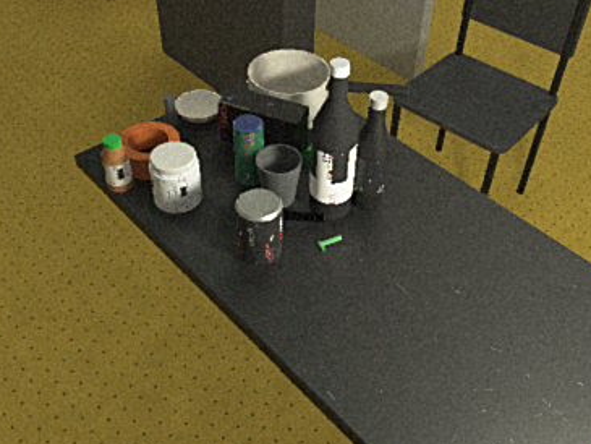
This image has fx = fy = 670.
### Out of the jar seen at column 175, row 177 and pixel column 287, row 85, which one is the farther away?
Pixel column 287, row 85.

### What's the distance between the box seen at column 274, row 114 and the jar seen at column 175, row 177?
0.8 feet.

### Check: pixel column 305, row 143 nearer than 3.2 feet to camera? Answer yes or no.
No.

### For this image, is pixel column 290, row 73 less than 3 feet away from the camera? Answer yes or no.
No.

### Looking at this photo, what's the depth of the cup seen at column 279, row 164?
4.0 feet.

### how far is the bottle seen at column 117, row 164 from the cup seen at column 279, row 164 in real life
0.9 feet.

